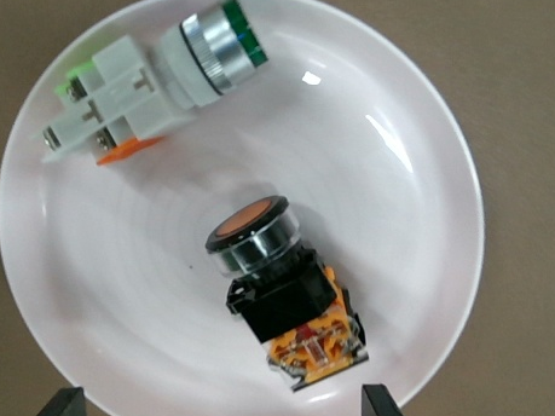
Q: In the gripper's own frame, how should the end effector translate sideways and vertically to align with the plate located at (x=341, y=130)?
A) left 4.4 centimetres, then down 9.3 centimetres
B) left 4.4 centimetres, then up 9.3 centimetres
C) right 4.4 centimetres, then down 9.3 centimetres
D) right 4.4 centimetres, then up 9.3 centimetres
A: D)
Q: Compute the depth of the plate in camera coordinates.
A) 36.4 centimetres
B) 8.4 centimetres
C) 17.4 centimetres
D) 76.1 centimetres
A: C)
